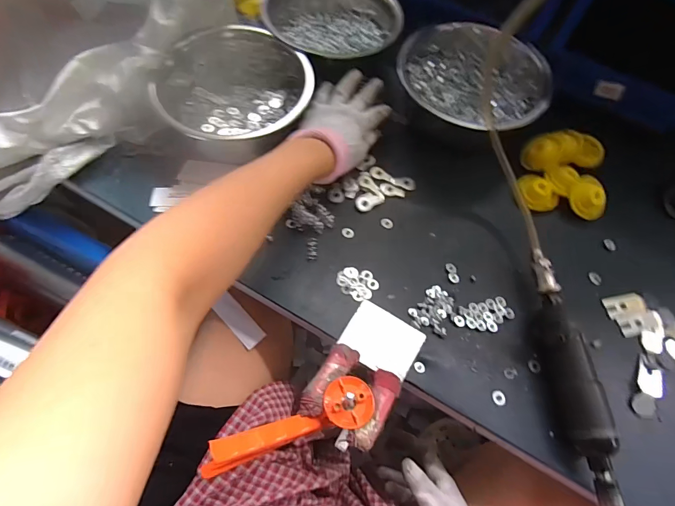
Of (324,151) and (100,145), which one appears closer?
(324,151)

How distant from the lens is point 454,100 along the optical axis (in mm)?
539

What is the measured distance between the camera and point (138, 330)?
0.669 ft

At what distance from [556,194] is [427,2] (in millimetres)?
341

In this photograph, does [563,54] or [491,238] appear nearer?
[491,238]

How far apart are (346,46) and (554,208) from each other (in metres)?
0.360

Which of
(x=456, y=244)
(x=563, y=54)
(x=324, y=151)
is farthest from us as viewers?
(x=563, y=54)

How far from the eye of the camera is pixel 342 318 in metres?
0.405

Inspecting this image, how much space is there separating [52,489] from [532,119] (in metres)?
0.536

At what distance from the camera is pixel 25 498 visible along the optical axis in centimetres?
12.9

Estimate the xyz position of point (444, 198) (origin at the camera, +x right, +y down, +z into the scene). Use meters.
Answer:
(0.134, -0.067, 0.487)

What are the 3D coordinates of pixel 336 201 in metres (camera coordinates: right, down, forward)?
(-0.001, -0.062, 0.472)

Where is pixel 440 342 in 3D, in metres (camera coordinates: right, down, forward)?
(0.108, 0.095, 0.399)

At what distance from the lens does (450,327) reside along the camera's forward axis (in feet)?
1.334

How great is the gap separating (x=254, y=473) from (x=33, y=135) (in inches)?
17.19

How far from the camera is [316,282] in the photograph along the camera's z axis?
427mm

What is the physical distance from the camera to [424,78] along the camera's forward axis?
53.6 centimetres

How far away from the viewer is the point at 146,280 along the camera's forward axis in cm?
22.8

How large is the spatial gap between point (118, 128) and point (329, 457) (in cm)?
50.1

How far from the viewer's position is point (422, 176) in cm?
50.0

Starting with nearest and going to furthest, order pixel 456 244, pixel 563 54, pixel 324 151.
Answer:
pixel 324 151
pixel 456 244
pixel 563 54

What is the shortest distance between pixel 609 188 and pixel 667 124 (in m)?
0.095

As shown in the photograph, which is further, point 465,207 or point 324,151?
point 465,207
